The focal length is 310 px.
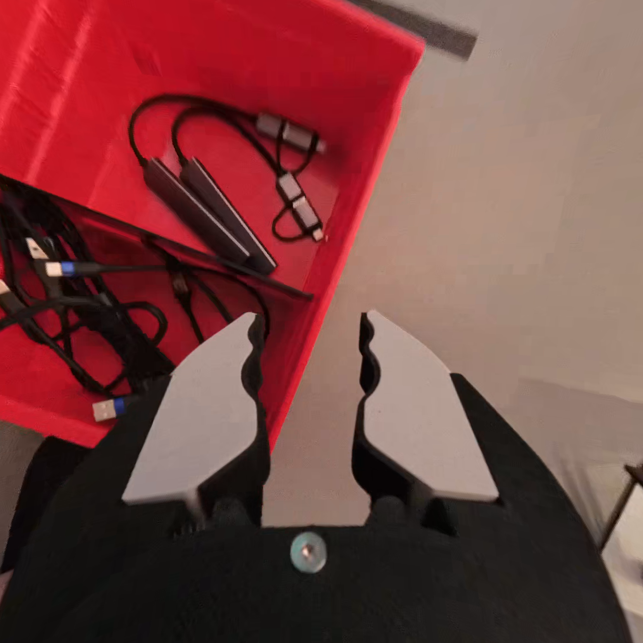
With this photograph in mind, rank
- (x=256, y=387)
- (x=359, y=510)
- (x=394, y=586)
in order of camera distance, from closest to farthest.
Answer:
(x=394, y=586)
(x=256, y=387)
(x=359, y=510)

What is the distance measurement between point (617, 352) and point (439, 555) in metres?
0.396

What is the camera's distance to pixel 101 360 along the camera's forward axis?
250 millimetres

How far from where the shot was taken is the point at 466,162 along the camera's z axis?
0.284m

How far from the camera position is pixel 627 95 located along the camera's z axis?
31.6 centimetres

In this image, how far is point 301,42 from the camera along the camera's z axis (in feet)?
0.628

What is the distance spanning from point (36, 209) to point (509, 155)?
362 mm

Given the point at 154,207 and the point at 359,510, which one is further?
the point at 359,510

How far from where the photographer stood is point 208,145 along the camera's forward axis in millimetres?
258

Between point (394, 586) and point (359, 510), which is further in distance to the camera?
point (359, 510)

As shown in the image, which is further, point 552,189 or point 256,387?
point 552,189

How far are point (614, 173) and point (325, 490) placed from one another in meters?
0.406

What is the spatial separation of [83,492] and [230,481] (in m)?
0.029

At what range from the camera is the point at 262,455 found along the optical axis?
0.237 ft

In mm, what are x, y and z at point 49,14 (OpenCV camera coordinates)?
(-153, -171, 180)

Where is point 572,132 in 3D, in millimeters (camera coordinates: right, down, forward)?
(227, -170, 299)

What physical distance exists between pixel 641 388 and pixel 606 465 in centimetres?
8.8

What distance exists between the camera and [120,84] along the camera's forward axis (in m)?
0.240

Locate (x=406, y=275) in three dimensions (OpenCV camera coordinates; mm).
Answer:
(73, -38, 278)

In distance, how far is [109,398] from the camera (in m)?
0.233

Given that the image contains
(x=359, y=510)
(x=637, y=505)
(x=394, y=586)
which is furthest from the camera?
(x=637, y=505)

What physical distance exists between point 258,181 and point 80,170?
129 mm

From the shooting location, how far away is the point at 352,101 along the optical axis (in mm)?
218
